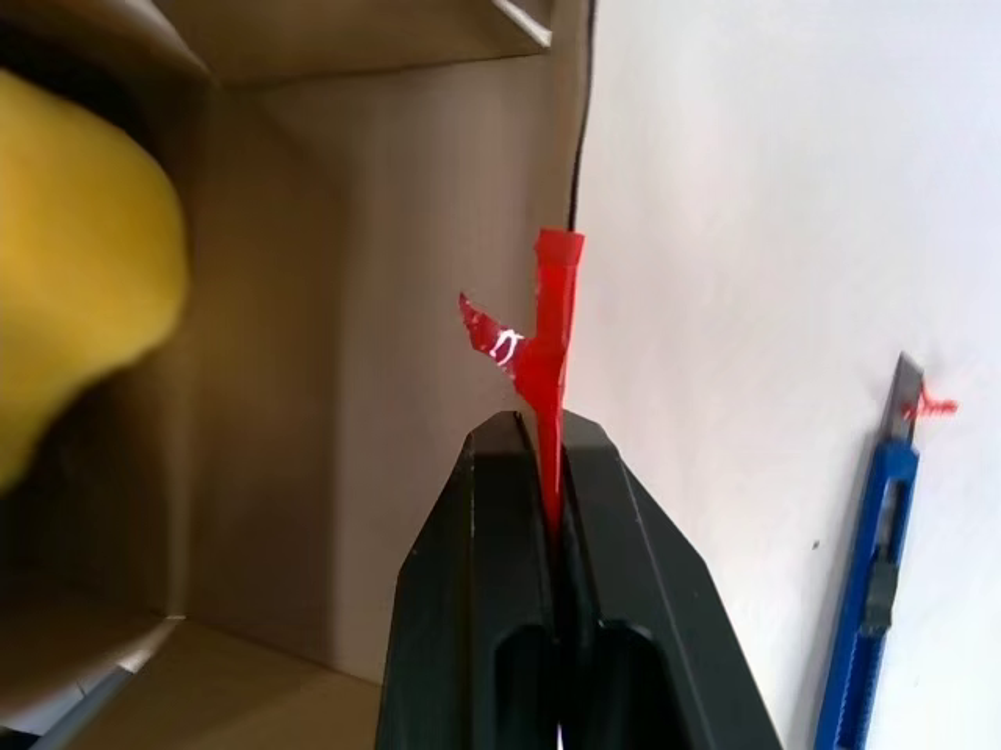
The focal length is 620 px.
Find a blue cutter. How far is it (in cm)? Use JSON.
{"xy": [870, 589], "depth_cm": 18.9}
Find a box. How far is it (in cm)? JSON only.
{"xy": [369, 157], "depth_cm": 16.2}
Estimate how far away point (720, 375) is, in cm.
19.3
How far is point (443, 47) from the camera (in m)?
0.154
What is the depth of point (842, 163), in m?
0.193
